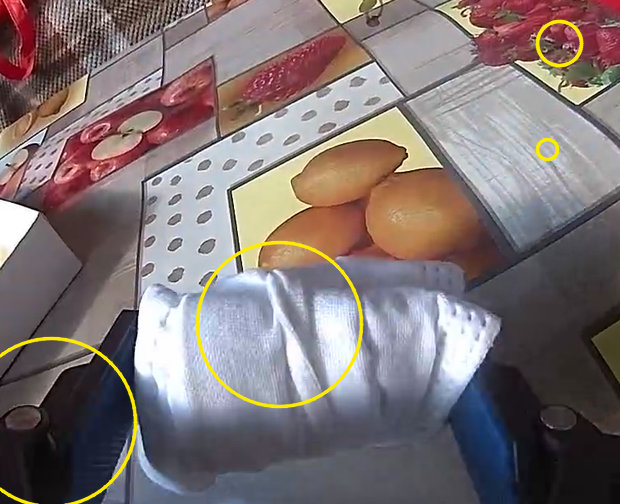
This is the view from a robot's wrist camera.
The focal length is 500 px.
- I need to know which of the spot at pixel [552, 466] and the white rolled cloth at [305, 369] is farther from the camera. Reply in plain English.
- Out of the spot at pixel [552, 466] and the white rolled cloth at [305, 369], the one further from the camera is the white rolled cloth at [305, 369].
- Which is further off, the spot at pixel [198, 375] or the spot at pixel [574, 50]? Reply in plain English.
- Checking the spot at pixel [198, 375] against the spot at pixel [574, 50], the farther from the camera turns out to be the spot at pixel [574, 50].
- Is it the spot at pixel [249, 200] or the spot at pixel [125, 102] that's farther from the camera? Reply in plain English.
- Of the spot at pixel [249, 200] and the spot at pixel [125, 102], the more remote from the camera is the spot at pixel [125, 102].
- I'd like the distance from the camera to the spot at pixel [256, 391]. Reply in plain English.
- The spot at pixel [256, 391] appears at a camera distance of 9.5 centimetres.
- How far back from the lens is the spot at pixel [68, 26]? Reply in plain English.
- Looking through the camera, the spot at pixel [68, 26] is about 60.1 centimetres away.
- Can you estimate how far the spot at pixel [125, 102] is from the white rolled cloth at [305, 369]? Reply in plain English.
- The segment joining the white rolled cloth at [305, 369] and the spot at pixel [125, 102] has a length of 40.6 centimetres.
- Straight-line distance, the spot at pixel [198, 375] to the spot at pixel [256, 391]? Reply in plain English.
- The distance separating the spot at pixel [198, 375] and the spot at pixel [256, 391] is roughly 1.2 centimetres.
